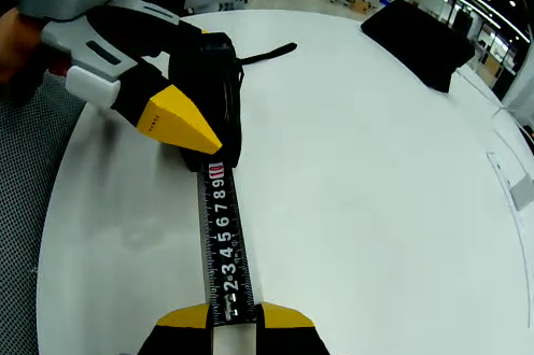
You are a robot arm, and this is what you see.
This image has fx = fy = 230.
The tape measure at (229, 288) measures two centimetres across.
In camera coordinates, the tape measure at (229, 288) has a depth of eleven centimetres.
